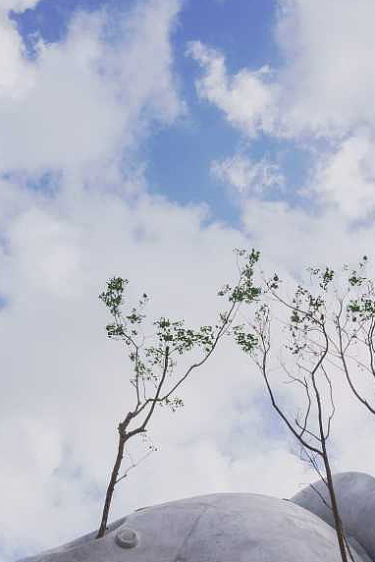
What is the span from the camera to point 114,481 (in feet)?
41.8

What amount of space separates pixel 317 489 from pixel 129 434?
3742 millimetres

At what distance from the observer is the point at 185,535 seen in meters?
10.6

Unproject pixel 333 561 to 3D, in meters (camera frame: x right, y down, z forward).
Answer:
(2.09, 4.06, 10.54)

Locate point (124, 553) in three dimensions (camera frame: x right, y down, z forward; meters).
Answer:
(-0.90, 3.89, 10.33)

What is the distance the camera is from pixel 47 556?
10440mm

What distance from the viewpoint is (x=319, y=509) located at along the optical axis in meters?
13.6

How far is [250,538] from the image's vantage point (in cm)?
1032

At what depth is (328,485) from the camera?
1092cm

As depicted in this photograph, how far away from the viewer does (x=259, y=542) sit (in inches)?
401

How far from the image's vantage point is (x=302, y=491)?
14565 millimetres

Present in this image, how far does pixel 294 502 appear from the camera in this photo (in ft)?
47.2

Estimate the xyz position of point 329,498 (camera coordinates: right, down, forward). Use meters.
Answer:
(2.60, 4.03, 13.50)
